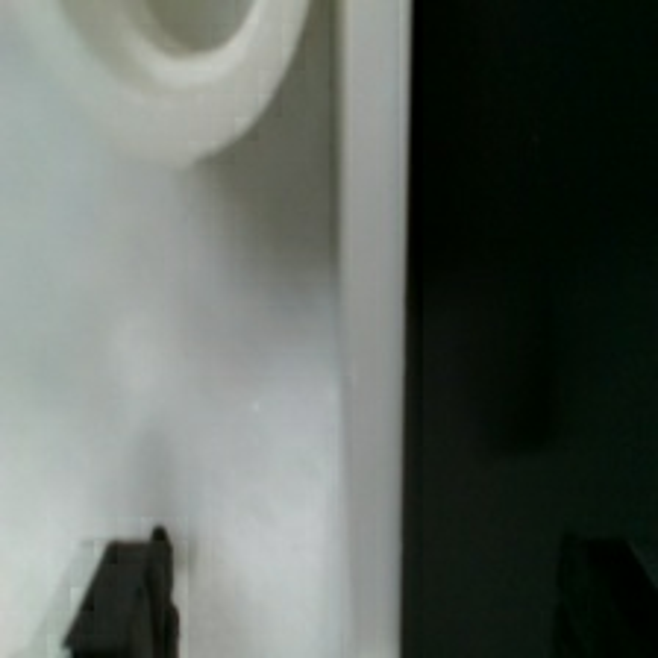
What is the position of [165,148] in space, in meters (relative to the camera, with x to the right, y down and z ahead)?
(-0.026, -0.015, 0.073)

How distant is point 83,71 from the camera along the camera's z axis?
69 millimetres

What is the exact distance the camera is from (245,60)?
72mm

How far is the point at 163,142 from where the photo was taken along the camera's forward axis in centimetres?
7.2

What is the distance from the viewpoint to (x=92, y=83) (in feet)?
0.229

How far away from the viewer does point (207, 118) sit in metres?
0.072

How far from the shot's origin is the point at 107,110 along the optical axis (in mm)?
71

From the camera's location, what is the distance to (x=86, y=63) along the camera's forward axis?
0.227 ft

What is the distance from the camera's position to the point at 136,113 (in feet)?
0.235

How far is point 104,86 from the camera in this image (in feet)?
0.230

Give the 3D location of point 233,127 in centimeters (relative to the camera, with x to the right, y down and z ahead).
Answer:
(-1.6, -1.7, 7.3)
